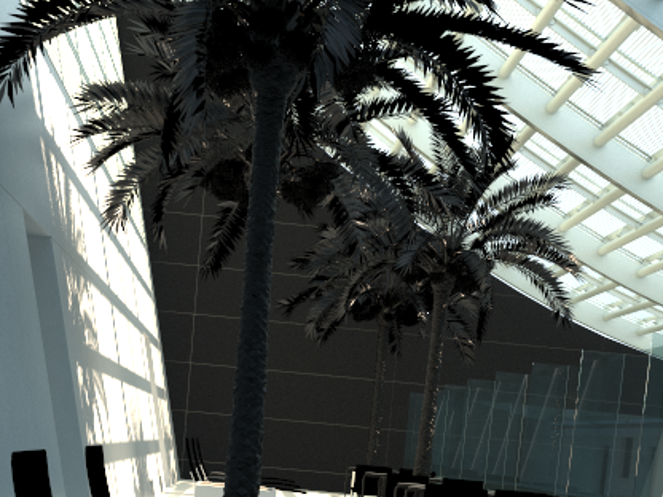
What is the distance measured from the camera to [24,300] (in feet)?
41.0

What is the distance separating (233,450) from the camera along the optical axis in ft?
37.1

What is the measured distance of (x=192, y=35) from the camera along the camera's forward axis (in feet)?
34.0

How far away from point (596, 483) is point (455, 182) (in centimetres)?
874

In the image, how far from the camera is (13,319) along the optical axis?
38.2 ft

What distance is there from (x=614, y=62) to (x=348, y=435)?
54.9 feet

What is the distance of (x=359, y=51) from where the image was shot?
37.3 ft

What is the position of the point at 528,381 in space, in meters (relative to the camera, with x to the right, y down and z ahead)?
(3.12, 2.07, 22.27)

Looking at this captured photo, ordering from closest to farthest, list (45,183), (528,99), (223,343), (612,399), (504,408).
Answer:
(45,183), (612,399), (504,408), (528,99), (223,343)

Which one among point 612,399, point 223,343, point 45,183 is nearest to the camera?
point 45,183

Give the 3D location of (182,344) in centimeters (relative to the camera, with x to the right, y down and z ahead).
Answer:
(-380, 241, 3594)

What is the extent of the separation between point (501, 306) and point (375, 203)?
13.4 m

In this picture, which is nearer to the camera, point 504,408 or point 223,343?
point 504,408

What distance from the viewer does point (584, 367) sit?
54.9 feet

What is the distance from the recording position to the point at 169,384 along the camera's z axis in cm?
3579

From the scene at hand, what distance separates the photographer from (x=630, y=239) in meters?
27.9

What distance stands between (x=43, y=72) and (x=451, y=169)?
8.68 m

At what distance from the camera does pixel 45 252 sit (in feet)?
50.1

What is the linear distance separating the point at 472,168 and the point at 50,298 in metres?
4.95

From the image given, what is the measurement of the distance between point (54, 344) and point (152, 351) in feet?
53.1

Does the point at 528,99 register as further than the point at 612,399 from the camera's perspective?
Yes

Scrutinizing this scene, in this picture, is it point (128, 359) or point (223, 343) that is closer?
point (128, 359)

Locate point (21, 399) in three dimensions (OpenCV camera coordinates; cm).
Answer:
(-253, 119, 1134)
